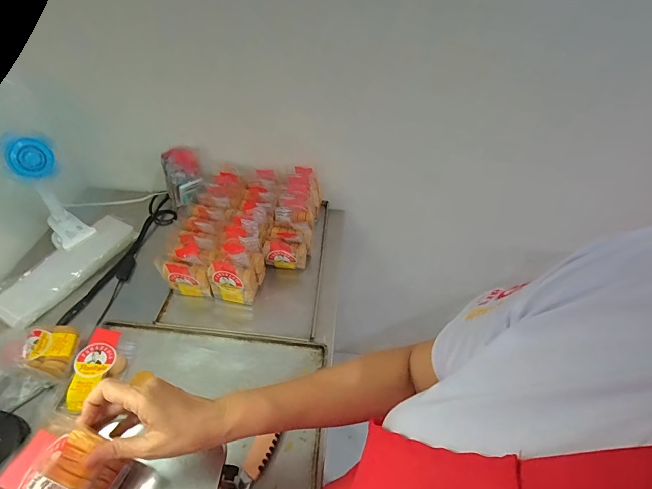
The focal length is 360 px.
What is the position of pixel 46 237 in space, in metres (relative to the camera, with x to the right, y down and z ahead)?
(-0.710, -0.017, 0.857)

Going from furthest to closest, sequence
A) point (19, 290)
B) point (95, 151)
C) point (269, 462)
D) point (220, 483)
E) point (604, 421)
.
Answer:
point (95, 151) > point (19, 290) > point (269, 462) > point (220, 483) > point (604, 421)

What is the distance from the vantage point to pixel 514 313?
248 mm

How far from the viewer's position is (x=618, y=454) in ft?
0.50

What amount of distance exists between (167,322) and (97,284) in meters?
0.20

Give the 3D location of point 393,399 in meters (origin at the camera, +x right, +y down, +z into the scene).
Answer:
(0.069, 0.163, 0.375)

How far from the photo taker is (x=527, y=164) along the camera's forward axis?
2.147 ft

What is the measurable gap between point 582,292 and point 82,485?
0.42 metres

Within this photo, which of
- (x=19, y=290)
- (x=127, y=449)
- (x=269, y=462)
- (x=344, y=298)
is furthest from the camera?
(x=344, y=298)

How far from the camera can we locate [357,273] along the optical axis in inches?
46.41

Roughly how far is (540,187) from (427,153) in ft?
0.84

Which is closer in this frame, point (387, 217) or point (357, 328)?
point (387, 217)

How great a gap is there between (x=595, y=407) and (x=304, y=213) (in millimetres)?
672

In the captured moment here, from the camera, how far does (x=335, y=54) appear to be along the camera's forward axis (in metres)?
0.50

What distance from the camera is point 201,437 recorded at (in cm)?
32.6

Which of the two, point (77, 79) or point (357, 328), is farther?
point (357, 328)

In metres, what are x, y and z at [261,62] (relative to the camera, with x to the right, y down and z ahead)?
(-0.126, -0.347, 0.694)

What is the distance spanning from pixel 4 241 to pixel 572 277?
1021mm

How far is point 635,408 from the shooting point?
168 mm

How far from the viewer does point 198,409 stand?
0.34 meters

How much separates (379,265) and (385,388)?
2.462 feet

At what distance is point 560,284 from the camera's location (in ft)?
0.75

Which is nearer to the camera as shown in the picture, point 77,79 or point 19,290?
point 19,290
